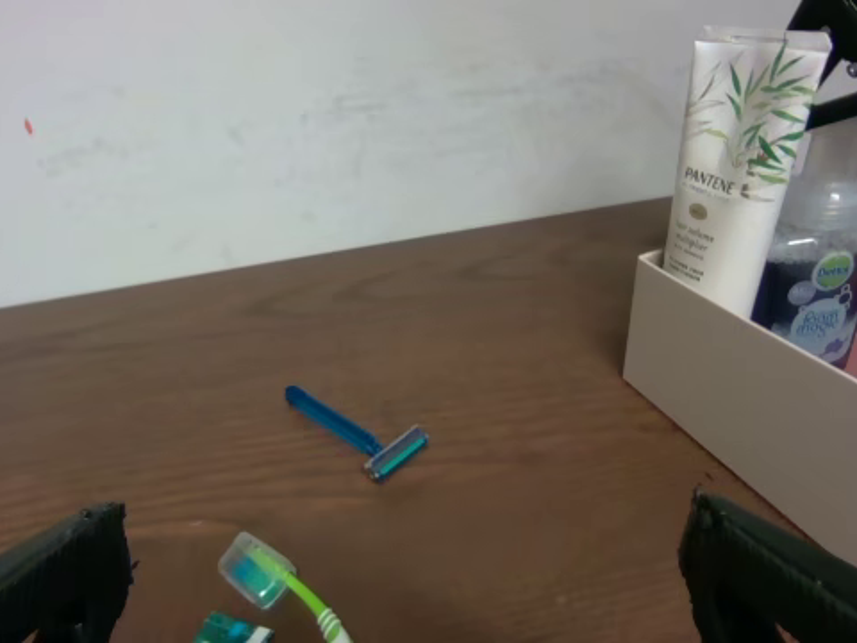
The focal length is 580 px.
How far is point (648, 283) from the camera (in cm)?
33.5
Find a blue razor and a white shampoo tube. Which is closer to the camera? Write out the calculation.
Blue razor: pixel (391, 456), depth ≈ 33.7 cm
White shampoo tube: pixel (756, 70), depth ≈ 26.2 cm
Depths: 26.2 < 33.7
Closer to the camera: white shampoo tube
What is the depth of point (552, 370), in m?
0.41
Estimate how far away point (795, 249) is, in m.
0.32
